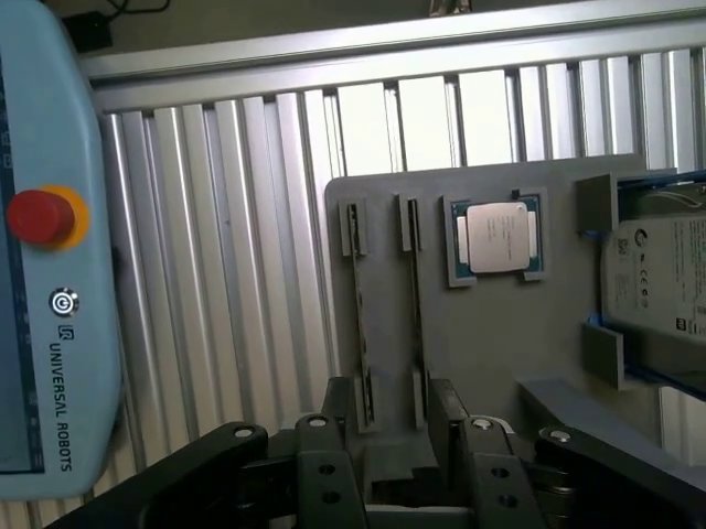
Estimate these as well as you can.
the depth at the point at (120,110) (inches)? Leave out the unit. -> 11.3
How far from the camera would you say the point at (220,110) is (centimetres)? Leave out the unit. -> 28.5
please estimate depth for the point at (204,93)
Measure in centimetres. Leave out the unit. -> 28.5
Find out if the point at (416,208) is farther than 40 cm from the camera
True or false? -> False
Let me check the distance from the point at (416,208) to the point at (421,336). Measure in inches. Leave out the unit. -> 3.2
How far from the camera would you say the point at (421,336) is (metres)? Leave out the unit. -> 0.277
